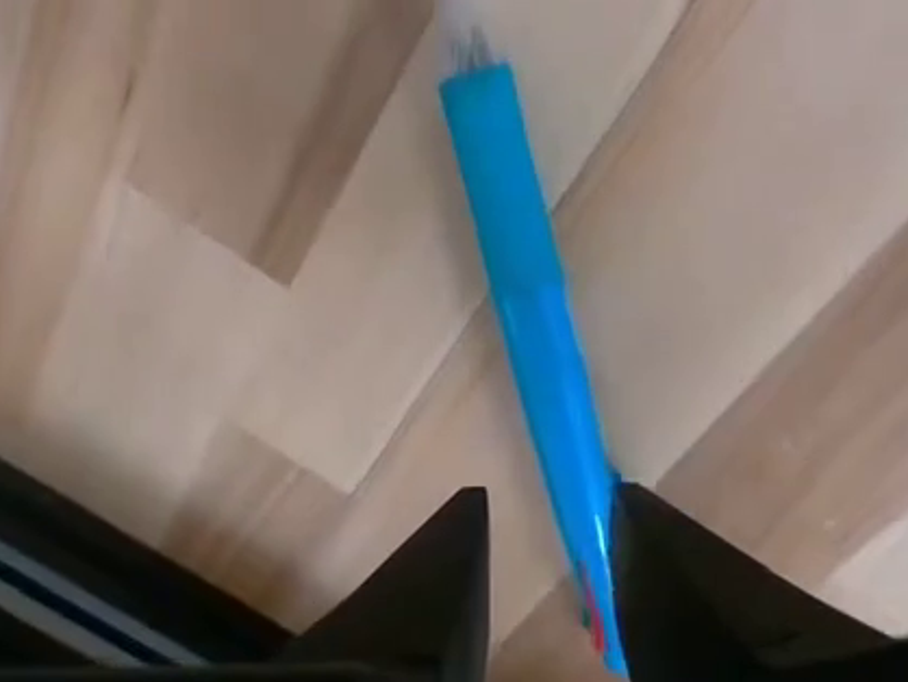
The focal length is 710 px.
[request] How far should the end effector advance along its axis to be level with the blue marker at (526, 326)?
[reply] It's 3 cm.
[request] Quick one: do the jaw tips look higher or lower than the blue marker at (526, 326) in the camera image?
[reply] The jaw tips are lower in the camera image.
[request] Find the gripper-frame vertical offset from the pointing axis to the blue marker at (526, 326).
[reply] It's 2 cm up in the gripper's frame.
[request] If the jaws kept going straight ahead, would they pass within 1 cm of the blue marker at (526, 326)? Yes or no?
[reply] no
